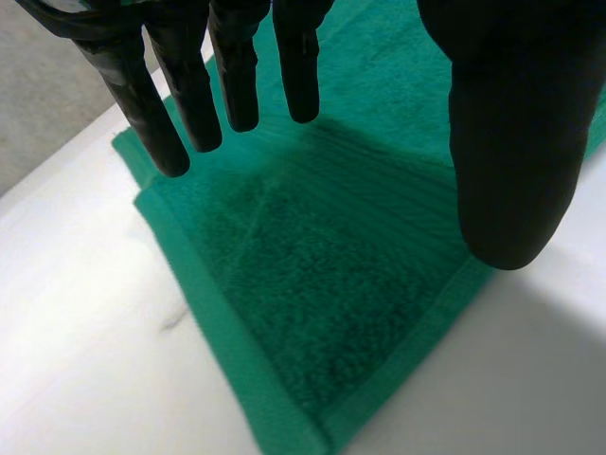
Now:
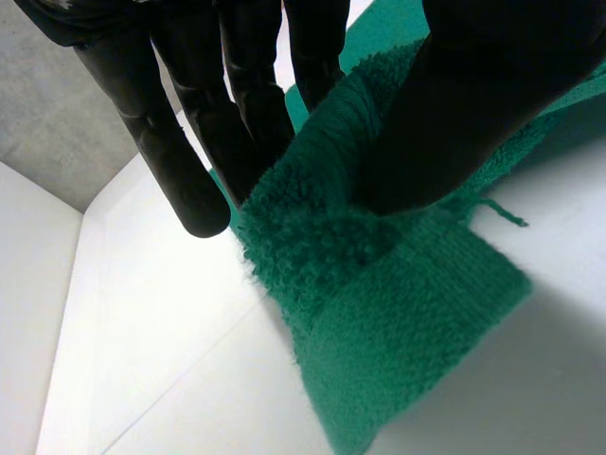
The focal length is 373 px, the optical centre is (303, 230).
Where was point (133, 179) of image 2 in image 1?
[40, 182]
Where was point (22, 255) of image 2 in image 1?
out of view
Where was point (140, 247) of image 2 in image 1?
[30, 259]
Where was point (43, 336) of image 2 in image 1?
out of view
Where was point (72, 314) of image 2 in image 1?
out of view
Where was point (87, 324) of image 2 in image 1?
out of view
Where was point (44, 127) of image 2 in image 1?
out of view
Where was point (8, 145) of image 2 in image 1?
out of view
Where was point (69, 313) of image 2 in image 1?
out of view
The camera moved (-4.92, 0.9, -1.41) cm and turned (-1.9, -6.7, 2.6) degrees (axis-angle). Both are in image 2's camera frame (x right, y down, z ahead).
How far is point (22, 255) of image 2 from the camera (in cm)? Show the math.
Match in image 1: out of view, so can't triangulate
Depth by eye ~ 46.9 cm
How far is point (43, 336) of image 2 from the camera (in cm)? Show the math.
Match in image 1: out of view, so can't triangulate
Depth by eye ~ 40.9 cm
